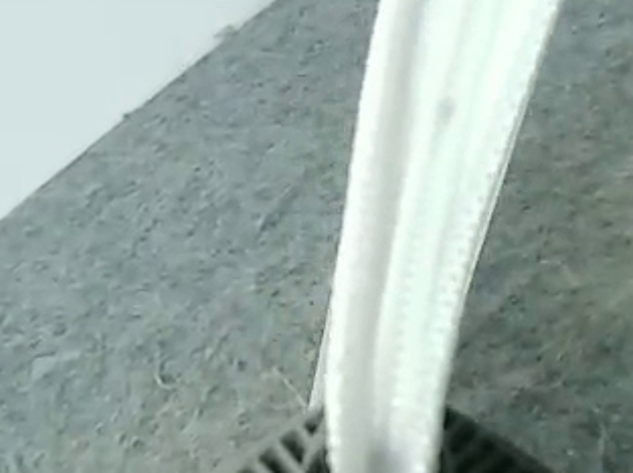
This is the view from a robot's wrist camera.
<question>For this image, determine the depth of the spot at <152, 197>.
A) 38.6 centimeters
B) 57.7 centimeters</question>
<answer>A</answer>
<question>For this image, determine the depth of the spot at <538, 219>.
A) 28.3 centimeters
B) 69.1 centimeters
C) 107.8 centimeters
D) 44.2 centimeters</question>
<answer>A</answer>
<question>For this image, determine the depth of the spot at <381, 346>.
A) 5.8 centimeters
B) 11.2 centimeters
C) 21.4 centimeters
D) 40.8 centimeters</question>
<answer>B</answer>
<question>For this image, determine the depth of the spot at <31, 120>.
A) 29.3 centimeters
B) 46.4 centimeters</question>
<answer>B</answer>
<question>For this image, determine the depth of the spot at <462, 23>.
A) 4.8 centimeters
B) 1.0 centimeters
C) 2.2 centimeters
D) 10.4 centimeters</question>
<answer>D</answer>
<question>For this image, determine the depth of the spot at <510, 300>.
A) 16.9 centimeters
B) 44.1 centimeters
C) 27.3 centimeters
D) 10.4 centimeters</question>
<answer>C</answer>
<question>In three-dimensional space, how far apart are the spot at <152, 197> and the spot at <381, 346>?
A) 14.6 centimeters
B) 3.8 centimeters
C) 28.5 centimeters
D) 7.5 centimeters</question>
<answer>C</answer>
